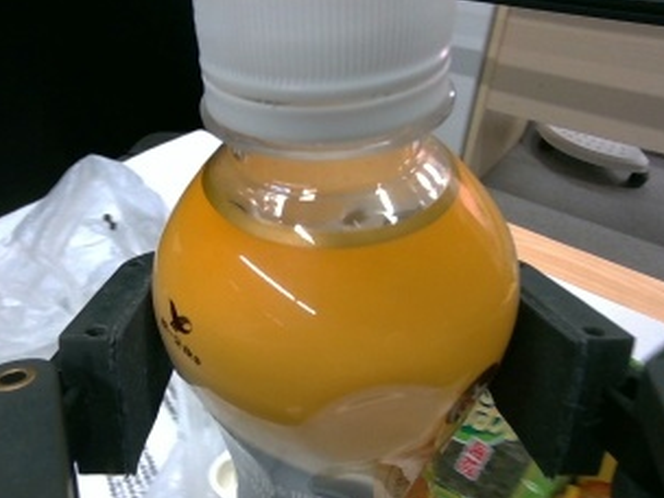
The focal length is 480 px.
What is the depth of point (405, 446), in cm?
7.2
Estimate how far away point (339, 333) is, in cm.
6.2
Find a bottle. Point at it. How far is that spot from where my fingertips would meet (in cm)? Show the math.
Where the fingertips would meet: at (318, 278), depth ≈ 11.2 cm
Bottle: at (337, 282), depth ≈ 6.2 cm
Forward = object depth - fingertip depth = 6.2 - 11.2 = -5.0 cm
Right of the fingertips ≈ -0.1 cm
Down from the fingertips ≈ -0.2 cm
Straight-line distance = √(forward² + right² + down²) = √((-5.0)² + (-0.1)² + (-0.2)²) = 5.0 cm
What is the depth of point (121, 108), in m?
1.46
